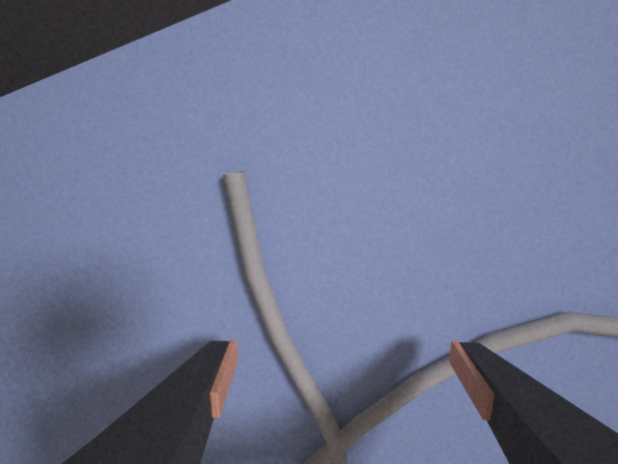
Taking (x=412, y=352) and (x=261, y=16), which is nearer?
(x=261, y=16)

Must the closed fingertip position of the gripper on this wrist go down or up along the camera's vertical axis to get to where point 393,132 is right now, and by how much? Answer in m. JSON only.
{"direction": "up", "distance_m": 0.069}

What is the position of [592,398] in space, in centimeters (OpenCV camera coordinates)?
(11.0, 6.5, 14.4)

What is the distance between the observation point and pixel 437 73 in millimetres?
113

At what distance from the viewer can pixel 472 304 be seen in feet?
0.439

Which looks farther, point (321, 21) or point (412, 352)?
point (412, 352)

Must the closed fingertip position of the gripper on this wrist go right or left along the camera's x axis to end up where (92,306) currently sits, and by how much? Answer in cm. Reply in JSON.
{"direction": "left", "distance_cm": 9.0}

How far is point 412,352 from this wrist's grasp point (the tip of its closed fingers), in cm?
3.6

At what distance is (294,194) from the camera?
12.3 centimetres

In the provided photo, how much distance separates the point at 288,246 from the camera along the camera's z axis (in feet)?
0.421

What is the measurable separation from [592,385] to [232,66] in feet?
0.572

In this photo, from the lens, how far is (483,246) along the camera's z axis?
0.419ft

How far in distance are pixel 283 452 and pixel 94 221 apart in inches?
4.57

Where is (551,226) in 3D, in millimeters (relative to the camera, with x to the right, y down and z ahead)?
(82, -2, 126)

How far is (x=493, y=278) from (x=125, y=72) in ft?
0.457

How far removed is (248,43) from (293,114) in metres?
0.024

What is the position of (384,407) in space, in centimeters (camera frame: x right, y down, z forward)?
(2.8, 6.6, 13.9)

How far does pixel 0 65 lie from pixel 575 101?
0.587ft

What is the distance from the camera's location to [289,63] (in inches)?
4.42

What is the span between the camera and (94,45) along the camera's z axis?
0.372 feet

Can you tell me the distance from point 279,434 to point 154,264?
85mm

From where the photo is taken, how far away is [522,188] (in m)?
0.122

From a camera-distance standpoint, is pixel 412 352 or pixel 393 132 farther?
pixel 412 352

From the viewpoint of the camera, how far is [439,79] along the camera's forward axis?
0.372 feet

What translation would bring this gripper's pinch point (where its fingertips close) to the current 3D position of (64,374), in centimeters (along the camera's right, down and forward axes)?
(-10.5, 1.7, 2.5)
